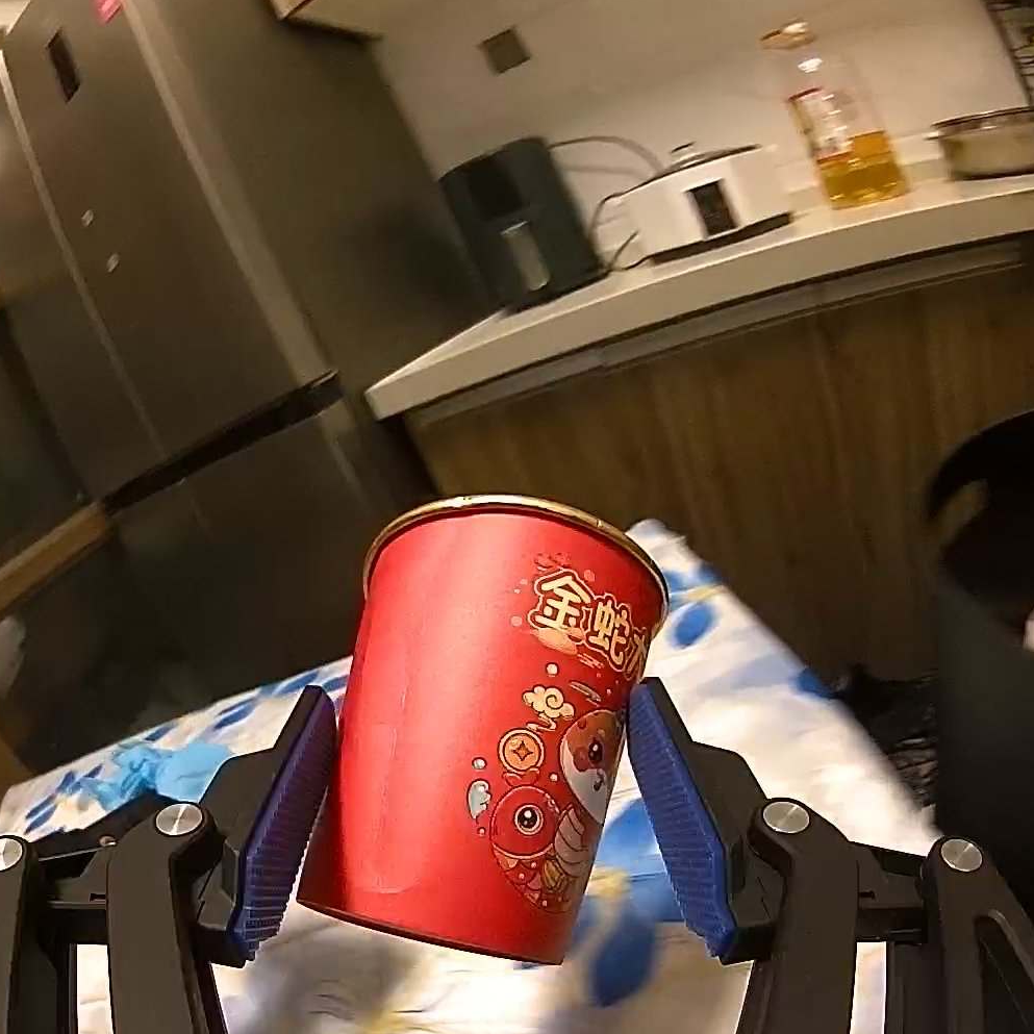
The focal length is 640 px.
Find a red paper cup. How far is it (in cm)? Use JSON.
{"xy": [508, 622], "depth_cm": 10.6}
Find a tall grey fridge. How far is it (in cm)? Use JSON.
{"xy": [207, 212], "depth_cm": 72.2}
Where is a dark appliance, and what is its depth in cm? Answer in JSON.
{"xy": [508, 199], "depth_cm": 100.4}
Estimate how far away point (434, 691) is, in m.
0.101
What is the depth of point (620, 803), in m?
0.274
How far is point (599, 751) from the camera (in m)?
0.104
